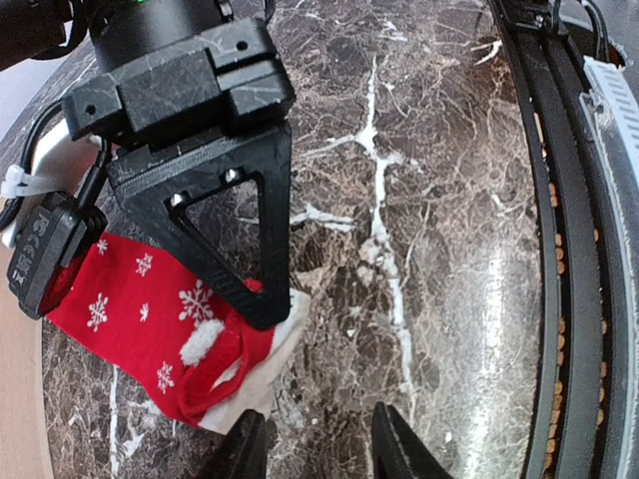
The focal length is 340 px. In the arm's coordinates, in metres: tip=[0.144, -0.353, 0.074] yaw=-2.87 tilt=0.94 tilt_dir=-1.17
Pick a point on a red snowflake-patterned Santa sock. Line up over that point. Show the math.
Red snowflake-patterned Santa sock: pixel (138, 309)
Going straight down, the gripper lands at: (342, 418)
Gap right in the picture ≈ -0.118 m
Gap up in the picture ≈ 0.057 m
Picture right, in the arm's axes = (cos(yaw), sin(yaw)) = (cos(-2.87), sin(-2.87)) = (-0.963, -0.268)
Picture up, in the arm's axes = (-sin(yaw), cos(yaw)) = (0.268, -0.963)
Move = gap right × picture right + gap up × picture up = -0.118 × (-0.963, -0.268) + 0.057 × (0.268, -0.963) = (0.129, -0.023) m
Goal = tip + move = (0.144, -0.353) + (0.129, -0.023) = (0.273, -0.376) m
Distance to move = √(0.129² + (-0.023)²) = 0.131 m
Lined up to begin with (within 0.02 m)? 0.131 ≥ 0.02, so no
